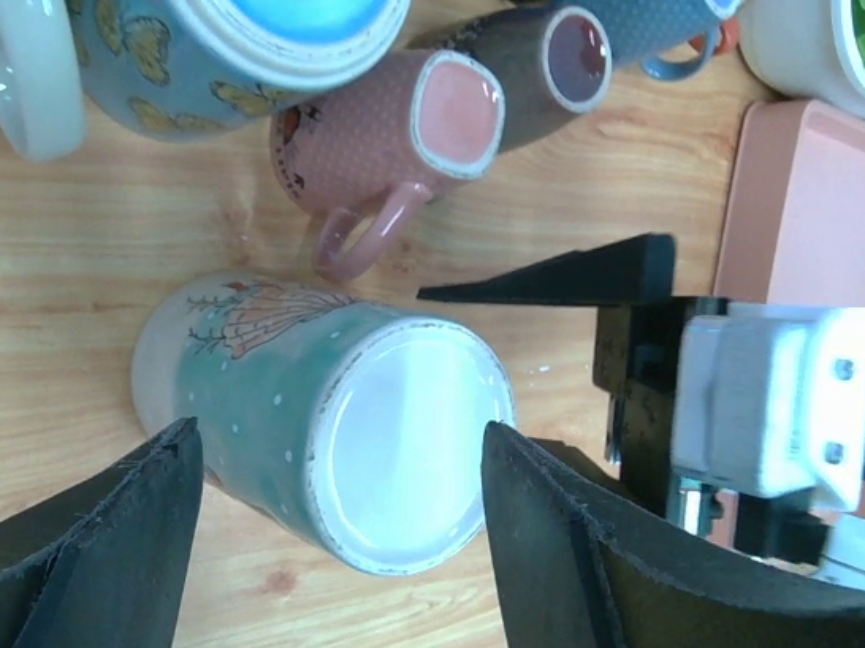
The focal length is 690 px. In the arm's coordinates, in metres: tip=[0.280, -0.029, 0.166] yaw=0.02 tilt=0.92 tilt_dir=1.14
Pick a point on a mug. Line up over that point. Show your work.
Mug: at (346, 392)
Where the gripper would land: (258, 401)
Gap right in the picture ~ 0.013 m
Gap up in the picture ~ 0.006 m
Picture right, in the arm's axes = (cos(yaw), sin(yaw)) = (cos(0.02), sin(0.02)) = (1.000, 0.020)
Picture up, in the arm's axes = (-sin(yaw), cos(yaw)) = (-0.020, 1.000)
Move = gap right * picture right + gap up * picture up = 0.013 * (1.000, 0.020) + 0.006 * (-0.020, 1.000) = (0.013, 0.006) m
Goal = tip + move = (0.280, -0.029) + (0.013, 0.006) = (0.293, -0.023) m
Length of the move = sqrt(0.013**2 + 0.006**2) = 0.014 m
Lined up before the move (within 0.02 m)? 0.014 < 0.02, so yes
